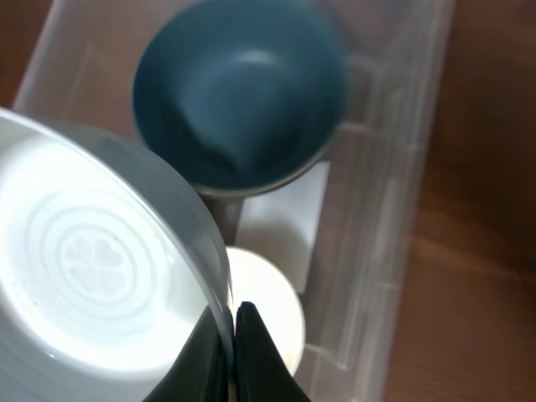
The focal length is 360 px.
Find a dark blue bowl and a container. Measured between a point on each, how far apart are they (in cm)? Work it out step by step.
Dark blue bowl: pixel (241, 79), depth ~ 33.1 cm
Container: pixel (99, 31), depth ~ 42.2 cm
Offset across the image ~ 18.4 cm
Depth offset = 42.2 - 33.1 = 9.1 cm
Distance = sqrt(offset across the image**2 + depth offset**2) = sqrt(18.4**2 + 9.1**2) = 20.5 cm
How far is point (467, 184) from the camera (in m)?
0.321
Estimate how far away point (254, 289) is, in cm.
28.3
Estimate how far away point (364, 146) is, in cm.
34.3
